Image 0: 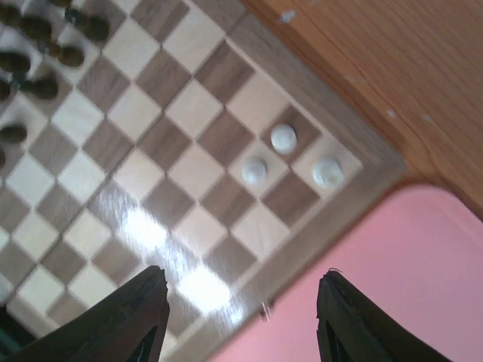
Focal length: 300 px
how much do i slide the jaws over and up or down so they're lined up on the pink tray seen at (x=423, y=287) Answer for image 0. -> Move the gripper 13.3 cm to the right and 9.5 cm down.
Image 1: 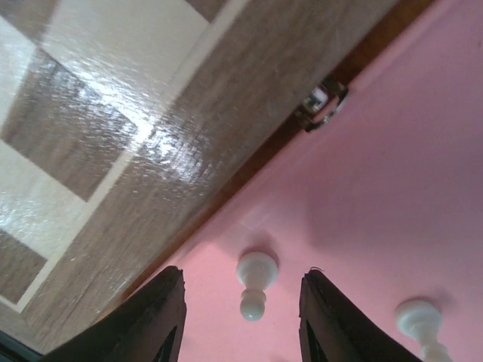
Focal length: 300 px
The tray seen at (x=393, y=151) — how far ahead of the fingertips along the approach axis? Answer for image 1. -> Close to 1.4 cm.
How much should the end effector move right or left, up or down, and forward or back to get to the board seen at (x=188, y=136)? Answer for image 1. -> Roughly 1.5 cm to the left, 4.9 cm up and 0.1 cm forward.
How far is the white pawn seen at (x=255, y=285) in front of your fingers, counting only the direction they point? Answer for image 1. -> 0.9 cm or so.
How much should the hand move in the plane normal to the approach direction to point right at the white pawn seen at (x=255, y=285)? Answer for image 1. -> Shift it 0.4 cm to the right and 0.9 cm down.
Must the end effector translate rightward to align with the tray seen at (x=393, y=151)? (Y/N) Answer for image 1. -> Y
